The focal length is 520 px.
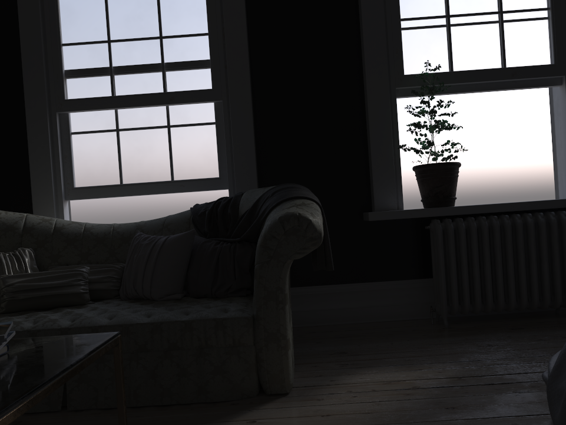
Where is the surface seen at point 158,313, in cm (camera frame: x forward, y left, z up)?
(284, 68, -55)

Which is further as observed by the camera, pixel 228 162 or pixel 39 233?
pixel 228 162

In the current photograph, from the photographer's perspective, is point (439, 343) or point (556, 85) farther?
point (556, 85)

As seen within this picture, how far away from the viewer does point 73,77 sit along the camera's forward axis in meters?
4.31

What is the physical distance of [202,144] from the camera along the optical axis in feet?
14.3

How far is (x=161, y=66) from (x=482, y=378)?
10.9ft

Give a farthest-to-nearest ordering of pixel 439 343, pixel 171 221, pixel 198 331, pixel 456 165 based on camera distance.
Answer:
pixel 456 165
pixel 171 221
pixel 439 343
pixel 198 331

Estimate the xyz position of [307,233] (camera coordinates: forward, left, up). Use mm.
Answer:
(2663, -123, -106)

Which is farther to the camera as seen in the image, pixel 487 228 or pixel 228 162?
pixel 228 162

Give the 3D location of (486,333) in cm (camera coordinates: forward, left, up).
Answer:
(370, -145, -86)

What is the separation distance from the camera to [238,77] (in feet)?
13.9

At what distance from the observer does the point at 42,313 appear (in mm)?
3049

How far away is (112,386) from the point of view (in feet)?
8.76

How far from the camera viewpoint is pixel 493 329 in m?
3.79

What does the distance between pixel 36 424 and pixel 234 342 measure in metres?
1.03

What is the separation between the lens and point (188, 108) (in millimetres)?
4354

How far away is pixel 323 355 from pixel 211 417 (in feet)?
3.69

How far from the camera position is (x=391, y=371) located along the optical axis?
2965mm

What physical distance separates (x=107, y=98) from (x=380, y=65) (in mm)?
2234

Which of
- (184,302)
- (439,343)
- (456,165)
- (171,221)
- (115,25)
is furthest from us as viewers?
(115,25)

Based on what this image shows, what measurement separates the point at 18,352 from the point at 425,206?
326 cm

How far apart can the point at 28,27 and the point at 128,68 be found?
2.81ft

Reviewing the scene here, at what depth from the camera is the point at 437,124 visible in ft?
13.4
